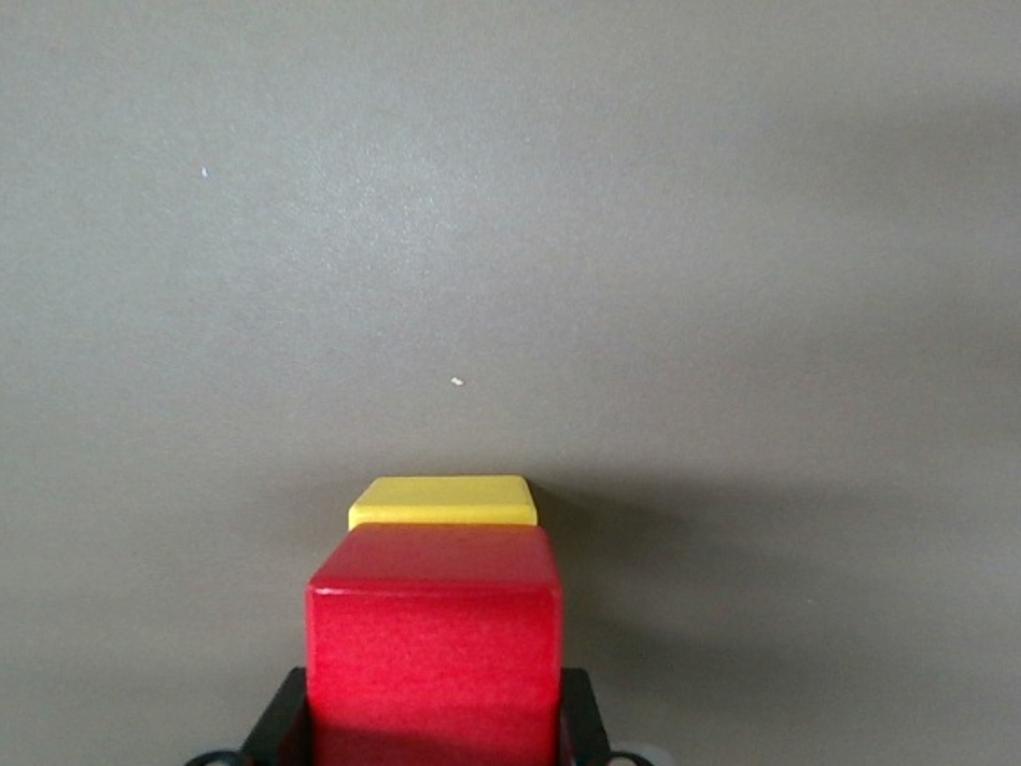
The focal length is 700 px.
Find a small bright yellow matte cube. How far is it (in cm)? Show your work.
Pixel: (396, 497)
Edges: (354, 503), (531, 499)
Size in pixels = √((531 − 354)² + (503 − 499)²) = 177 px
Physical size ≈ 4.7 cm
Depth = focal length × physical size / size in pixels = 700 × 4.7 / 177 = 18.6 cm
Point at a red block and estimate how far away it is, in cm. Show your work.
Pixel: (432, 622)
Edges: (308, 666), (559, 670)
Size in pixels = √((559 − 308)² + (670 − 666)²) = 251 px
Physical size ≈ 4.9 cm
Depth = focal length × physical size / size in pixels = 700 × 4.9 / 251 = 13.7 cm
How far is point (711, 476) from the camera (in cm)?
22.4
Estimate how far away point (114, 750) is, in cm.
24.1
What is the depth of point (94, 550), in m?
0.231
